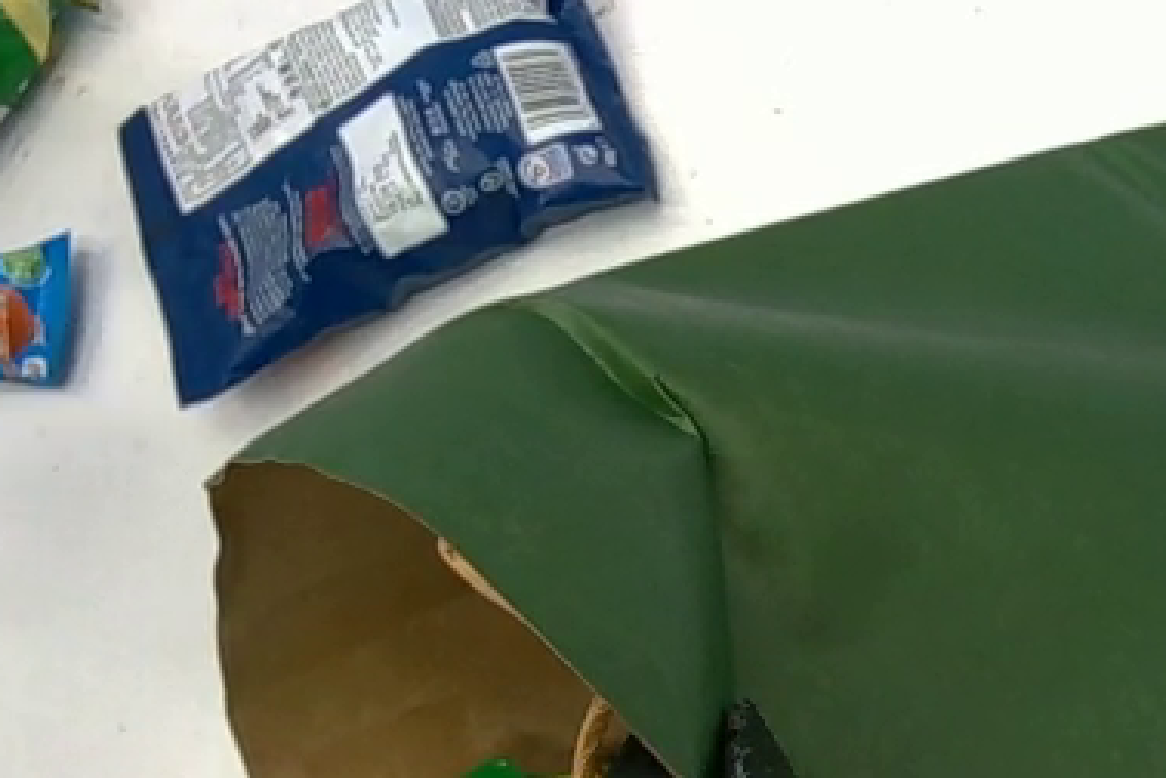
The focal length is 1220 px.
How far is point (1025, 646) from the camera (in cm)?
17.6
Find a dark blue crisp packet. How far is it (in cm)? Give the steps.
Location: (340, 168)
Edge pixels: (146, 258), (604, 50)
Size in pixels = √((604 − 146)² + (258 − 50)²) = 503 px
Physical size ≈ 19.0 cm
Depth = focal length × physical size ÷ size in pixels = 1220 × 19.0 ÷ 503 = 46.1 cm
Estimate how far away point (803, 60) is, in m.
0.443
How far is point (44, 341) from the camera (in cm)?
49.1
